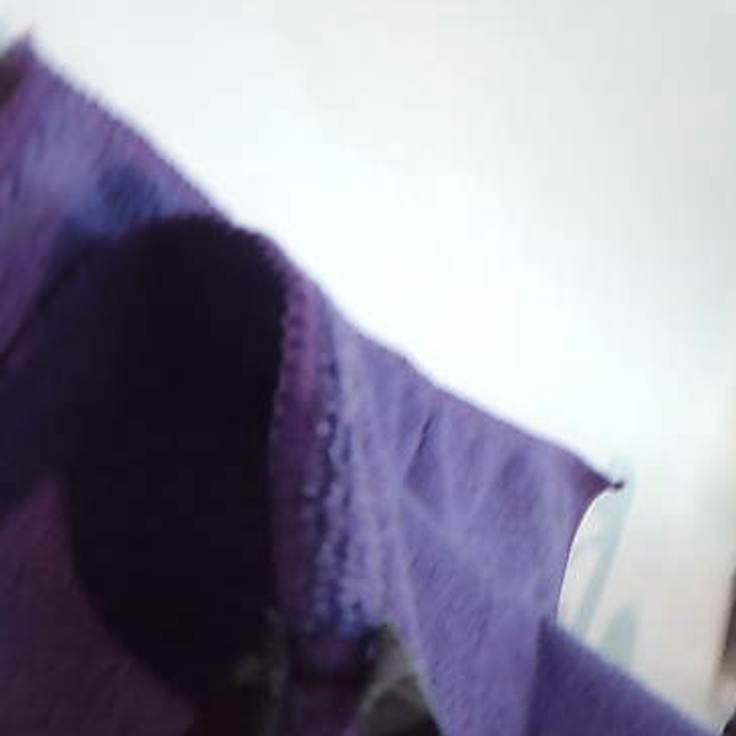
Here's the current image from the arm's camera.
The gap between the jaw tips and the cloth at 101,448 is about 0.060 meters.
